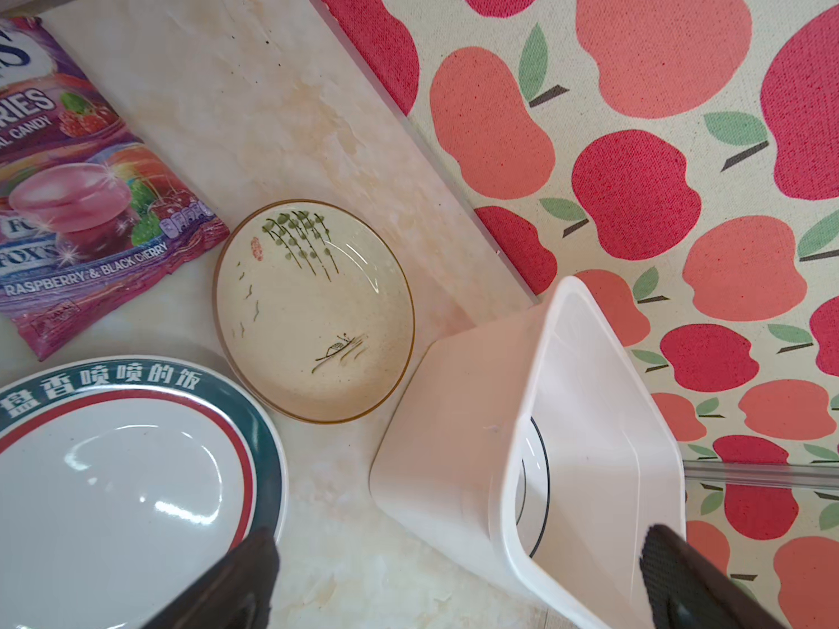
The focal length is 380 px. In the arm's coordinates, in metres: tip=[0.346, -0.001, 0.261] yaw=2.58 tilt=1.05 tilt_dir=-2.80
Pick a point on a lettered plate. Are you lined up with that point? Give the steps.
Lettered plate: at (109, 471)
Spot straight below the gripper: (199, 482)
Gap right in the picture ≈ -0.047 m
Gap up in the picture ≈ 0.008 m
Picture right, in the arm's axes = (cos(yaw), sin(yaw)) = (cos(2.58), sin(2.58)) = (-0.846, 0.533)
Picture up, in the arm's axes = (-sin(yaw), cos(yaw)) = (-0.533, -0.846)
Move = gap right × picture right + gap up × picture up = -0.047 × (-0.846, 0.533) + 0.008 × (-0.533, -0.846) = (0.035, -0.032) m
Target = tip + move = (0.346, -0.001) + (0.035, -0.032) = (0.381, -0.033) m
Distance to move = √(0.035² + (-0.032)²) = 0.047 m
Lined up (within 0.02 m)? 0.047 ≥ 0.02, so no
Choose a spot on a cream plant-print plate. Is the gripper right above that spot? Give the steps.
Cream plant-print plate: at (311, 289)
Spot straight below the gripper: (199, 482)
Gap right in the picture ≈ 0.059 m
Gap up in the picture ≈ 0.146 m
Picture right, in the arm's axes = (cos(yaw), sin(yaw)) = (cos(2.58), sin(2.58)) = (-0.846, 0.533)
Picture up, in the arm's axes = (-sin(yaw), cos(yaw)) = (-0.533, -0.846)
Move = gap right × picture right + gap up × picture up = 0.059 × (-0.846, 0.533) + 0.146 × (-0.533, -0.846) = (-0.128, -0.092) m
Target = tip + move = (0.346, -0.001) + (-0.128, -0.092) = (0.218, -0.093) m
Distance to move = √((-0.128)² + (-0.092)²) = 0.158 m
Lined up (within 0.02 m)? 0.158 ≥ 0.02, so no
